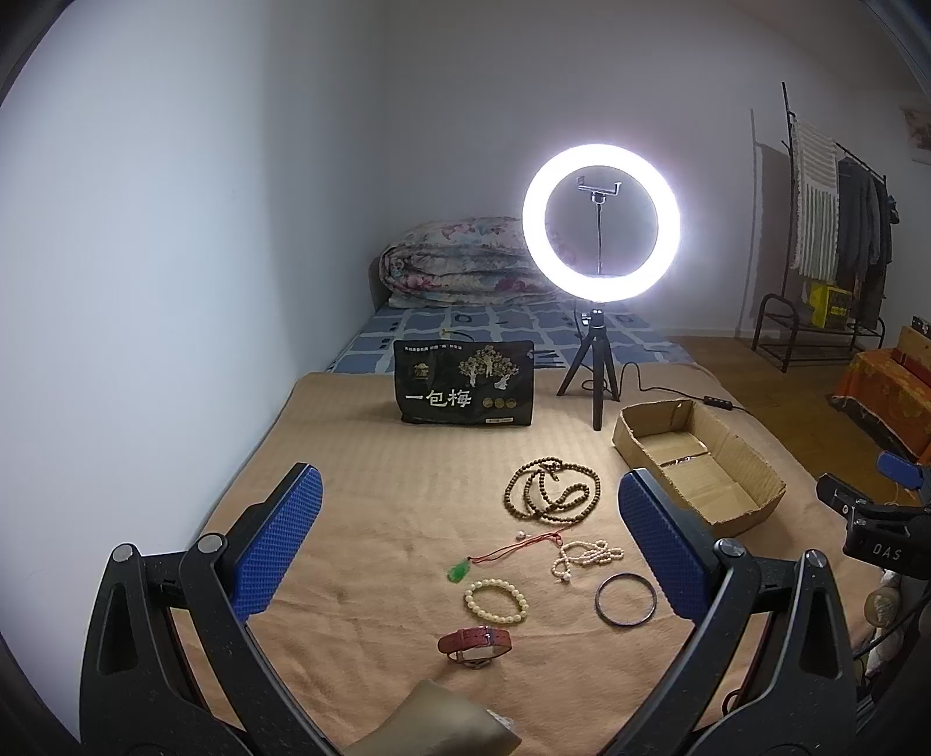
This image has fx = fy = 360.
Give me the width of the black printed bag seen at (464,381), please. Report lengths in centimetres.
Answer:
14 centimetres
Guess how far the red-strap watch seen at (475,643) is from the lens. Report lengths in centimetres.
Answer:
23 centimetres
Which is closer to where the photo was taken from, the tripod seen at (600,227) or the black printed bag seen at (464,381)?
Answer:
the tripod
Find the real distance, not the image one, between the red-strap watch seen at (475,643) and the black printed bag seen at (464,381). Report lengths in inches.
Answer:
16 inches
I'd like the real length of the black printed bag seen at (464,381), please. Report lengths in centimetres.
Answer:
23 centimetres
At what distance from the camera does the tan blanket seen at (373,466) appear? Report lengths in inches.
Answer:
20 inches
